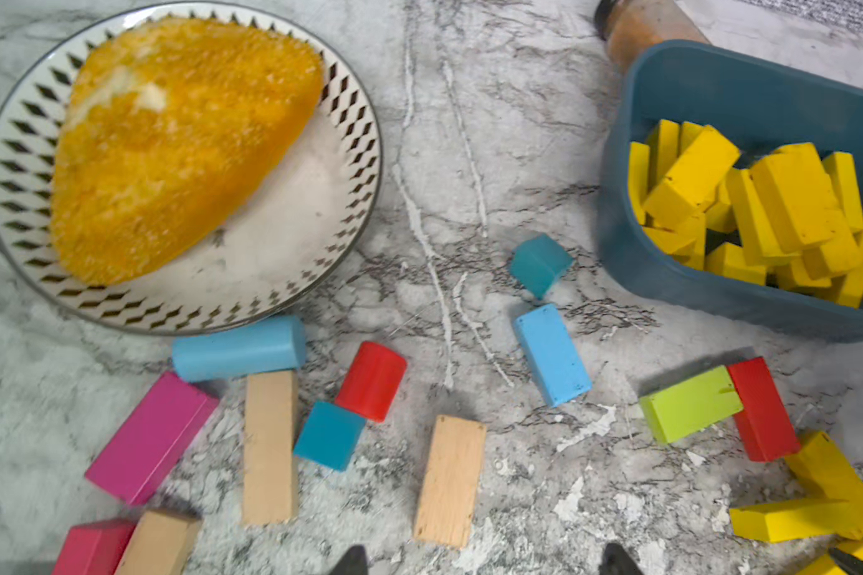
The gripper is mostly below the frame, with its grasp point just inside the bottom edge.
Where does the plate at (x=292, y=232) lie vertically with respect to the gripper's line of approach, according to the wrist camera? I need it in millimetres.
19 mm up.
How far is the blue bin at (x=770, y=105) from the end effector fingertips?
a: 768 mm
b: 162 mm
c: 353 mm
c
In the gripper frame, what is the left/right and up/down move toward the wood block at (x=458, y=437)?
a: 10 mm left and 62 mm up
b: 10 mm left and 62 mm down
b
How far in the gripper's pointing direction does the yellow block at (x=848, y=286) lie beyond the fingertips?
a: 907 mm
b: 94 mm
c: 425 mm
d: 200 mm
d
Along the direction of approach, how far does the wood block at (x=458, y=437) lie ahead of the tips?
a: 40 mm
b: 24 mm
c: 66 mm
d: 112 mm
d
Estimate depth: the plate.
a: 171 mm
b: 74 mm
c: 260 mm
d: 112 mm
c
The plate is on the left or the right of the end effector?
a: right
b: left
b
